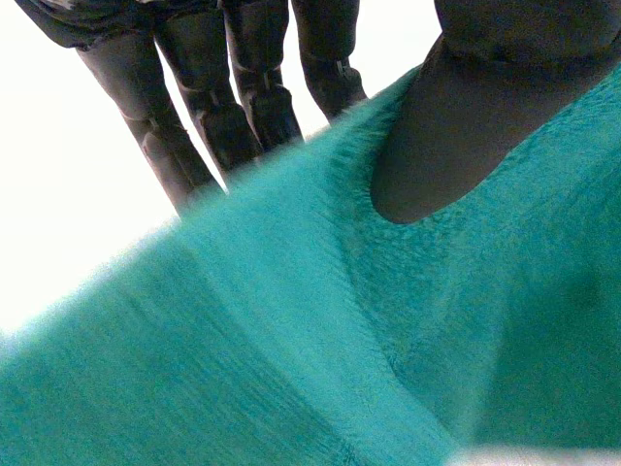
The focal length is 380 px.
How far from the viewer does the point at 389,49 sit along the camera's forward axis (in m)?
0.741
